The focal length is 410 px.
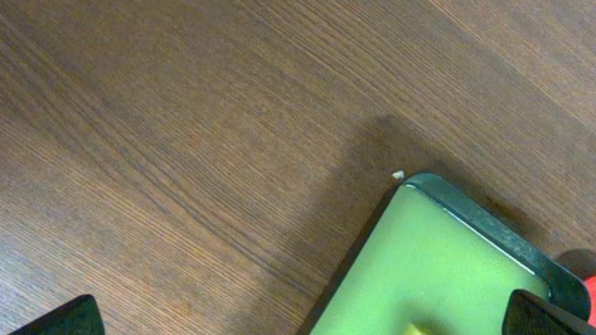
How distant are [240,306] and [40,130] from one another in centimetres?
19.6

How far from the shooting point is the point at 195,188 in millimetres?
314

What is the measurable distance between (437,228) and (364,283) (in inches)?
3.02

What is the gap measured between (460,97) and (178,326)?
0.298 m

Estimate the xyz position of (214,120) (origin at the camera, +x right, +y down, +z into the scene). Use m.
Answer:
(-0.065, -0.037, 0.321)

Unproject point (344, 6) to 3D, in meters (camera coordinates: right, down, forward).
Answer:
(0.040, -0.137, 0.348)

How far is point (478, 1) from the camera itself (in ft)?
1.209

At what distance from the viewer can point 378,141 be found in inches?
13.44

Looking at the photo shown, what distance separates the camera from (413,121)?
34.8 cm

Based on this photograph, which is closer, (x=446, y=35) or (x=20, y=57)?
(x=20, y=57)

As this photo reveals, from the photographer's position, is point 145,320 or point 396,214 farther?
point 396,214

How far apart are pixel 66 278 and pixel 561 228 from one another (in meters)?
0.411

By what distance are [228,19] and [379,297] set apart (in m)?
0.254

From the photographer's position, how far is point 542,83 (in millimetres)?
372

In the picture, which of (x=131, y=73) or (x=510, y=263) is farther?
(x=510, y=263)

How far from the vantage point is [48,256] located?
294mm

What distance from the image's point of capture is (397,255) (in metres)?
0.329

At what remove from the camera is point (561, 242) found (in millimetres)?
360

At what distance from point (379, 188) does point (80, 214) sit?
0.756ft

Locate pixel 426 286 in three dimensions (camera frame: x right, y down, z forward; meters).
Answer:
(0.105, 0.097, 0.331)

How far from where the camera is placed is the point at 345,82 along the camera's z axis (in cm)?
34.1
